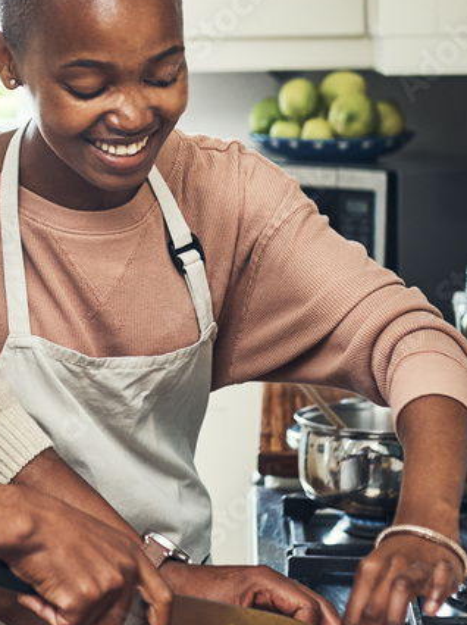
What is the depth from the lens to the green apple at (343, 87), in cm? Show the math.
Opposite edges: (319, 92), (364, 78)
Physical span parallel to the image plane ≈ 9.7 cm
Span in the image = √((364 − 319)² + (92 − 78)²) = 47 px
Focal length ≈ 1350 px
Depth = focal length × physical span ÷ span in the image = 1350 × 9.7 ÷ 47 = 278.6 cm
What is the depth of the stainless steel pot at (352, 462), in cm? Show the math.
Opposite edges: (289, 444), (401, 445)
Physical span parallel to the image plane ≈ 12.7 cm
Span in the image = √((401 − 289)² + (445 − 444)²) = 112 px
Depth = focal length × physical span ÷ span in the image = 1350 × 12.7 ÷ 112 = 153.1 cm
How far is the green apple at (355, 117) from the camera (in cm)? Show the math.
Opposite edges: (327, 117), (376, 117)
Physical span parallel to the image plane ≈ 10.1 cm
Span in the image = 376 − 327 = 49 px
Depth = focal length × physical span ÷ span in the image = 1350 × 10.1 ÷ 49 = 278.3 cm
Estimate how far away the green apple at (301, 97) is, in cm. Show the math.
Opposite edges: (298, 77), (298, 121)
Physical span parallel to the image plane ≈ 9.2 cm
Span in the image = 121 − 77 = 44 px
Depth = focal length × physical span ÷ span in the image = 1350 × 9.2 ÷ 44 = 282.3 cm
